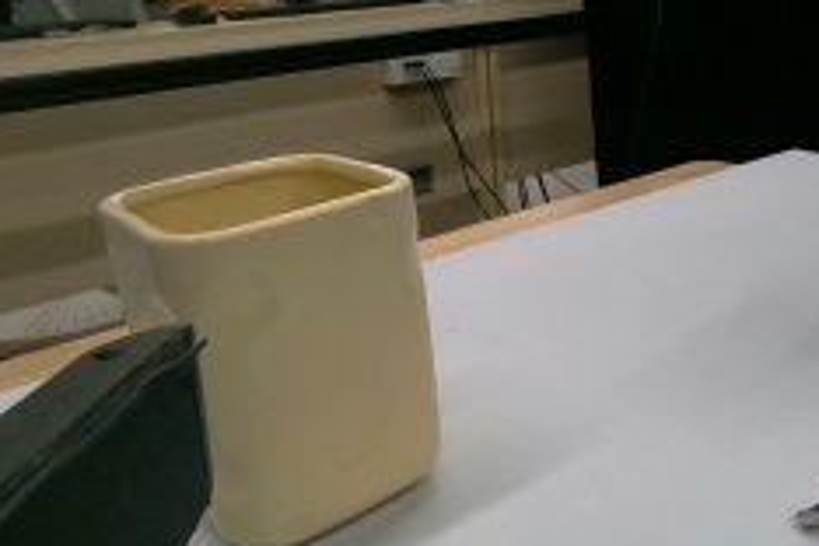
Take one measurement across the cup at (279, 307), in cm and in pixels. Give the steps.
Actual size ~ 13.2 cm
Opposite edges: (247, 161), (328, 527)
Size in pixels = sqrt((328 - 247)**2 + (527 - 161)**2) = 375 px
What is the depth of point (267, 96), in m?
1.463
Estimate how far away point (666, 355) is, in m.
0.354
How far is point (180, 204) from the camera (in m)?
0.261
